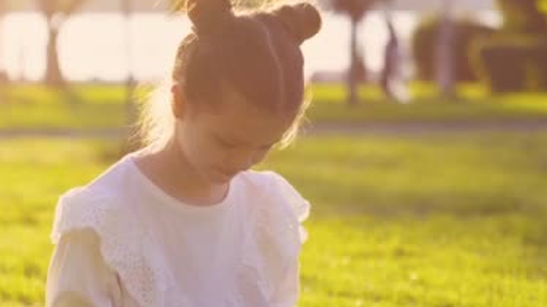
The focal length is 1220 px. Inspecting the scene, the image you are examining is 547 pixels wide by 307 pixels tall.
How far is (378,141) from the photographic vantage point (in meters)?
19.4

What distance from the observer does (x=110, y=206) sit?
3407 mm

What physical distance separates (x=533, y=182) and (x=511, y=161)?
2.46 meters

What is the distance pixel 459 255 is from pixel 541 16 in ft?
98.4

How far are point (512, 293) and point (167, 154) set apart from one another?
325cm

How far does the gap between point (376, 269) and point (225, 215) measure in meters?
3.75

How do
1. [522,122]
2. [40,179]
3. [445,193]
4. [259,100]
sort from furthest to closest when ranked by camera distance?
[522,122], [40,179], [445,193], [259,100]

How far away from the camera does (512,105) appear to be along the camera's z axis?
28.2 m

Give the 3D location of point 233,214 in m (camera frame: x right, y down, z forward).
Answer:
(-0.12, 0.19, 3.75)

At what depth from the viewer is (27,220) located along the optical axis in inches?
391

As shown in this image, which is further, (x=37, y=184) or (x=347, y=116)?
(x=347, y=116)

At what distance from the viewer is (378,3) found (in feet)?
114

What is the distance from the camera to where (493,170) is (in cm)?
1410

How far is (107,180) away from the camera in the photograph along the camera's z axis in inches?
138

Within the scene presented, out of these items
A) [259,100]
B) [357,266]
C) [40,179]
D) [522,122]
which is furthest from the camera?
[522,122]

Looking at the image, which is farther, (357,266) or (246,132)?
(357,266)

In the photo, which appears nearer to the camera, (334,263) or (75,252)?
(75,252)

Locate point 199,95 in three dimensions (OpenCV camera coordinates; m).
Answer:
(-0.20, -0.15, 3.26)

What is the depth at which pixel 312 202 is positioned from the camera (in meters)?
11.3

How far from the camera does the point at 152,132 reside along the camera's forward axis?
3670mm

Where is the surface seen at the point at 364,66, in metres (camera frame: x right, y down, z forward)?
(3.77, -3.59, 50.29)

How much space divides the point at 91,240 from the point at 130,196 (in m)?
0.19

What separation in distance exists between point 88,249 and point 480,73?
35.1m
